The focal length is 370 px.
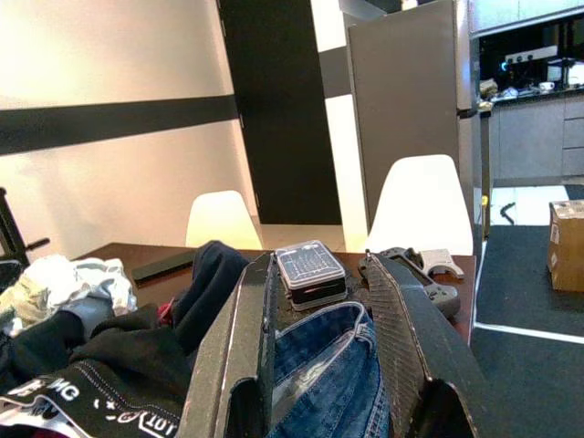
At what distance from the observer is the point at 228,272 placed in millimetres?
287

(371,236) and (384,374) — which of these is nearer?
(384,374)

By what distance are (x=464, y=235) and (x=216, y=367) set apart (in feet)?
4.34

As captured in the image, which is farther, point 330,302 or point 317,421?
point 330,302

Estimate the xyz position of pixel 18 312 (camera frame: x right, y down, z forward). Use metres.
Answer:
(-0.338, 0.119, 0.456)

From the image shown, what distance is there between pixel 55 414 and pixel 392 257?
50.6 centimetres

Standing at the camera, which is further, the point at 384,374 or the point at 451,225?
the point at 451,225

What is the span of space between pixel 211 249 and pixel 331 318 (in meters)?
0.13

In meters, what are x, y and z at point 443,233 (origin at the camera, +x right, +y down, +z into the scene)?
(0.528, 0.059, 1.284)

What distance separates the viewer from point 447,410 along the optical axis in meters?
0.06

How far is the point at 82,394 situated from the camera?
22.6cm

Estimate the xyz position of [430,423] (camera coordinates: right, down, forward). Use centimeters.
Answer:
(2.5, 3.8, 6.7)

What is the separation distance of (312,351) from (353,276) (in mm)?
283

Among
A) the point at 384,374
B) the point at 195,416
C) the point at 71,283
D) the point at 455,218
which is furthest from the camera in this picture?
the point at 455,218

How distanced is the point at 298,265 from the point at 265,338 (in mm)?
525

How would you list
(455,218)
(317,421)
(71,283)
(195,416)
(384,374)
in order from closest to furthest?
(195,416), (384,374), (317,421), (71,283), (455,218)

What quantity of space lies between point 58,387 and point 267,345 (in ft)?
0.72

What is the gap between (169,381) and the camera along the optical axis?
24.2 centimetres

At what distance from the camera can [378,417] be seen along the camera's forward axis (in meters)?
0.29

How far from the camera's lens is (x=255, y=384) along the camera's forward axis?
0.07 meters

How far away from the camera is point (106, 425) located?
0.705ft

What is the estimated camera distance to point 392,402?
0.261 ft

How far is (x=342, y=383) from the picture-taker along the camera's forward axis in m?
0.29
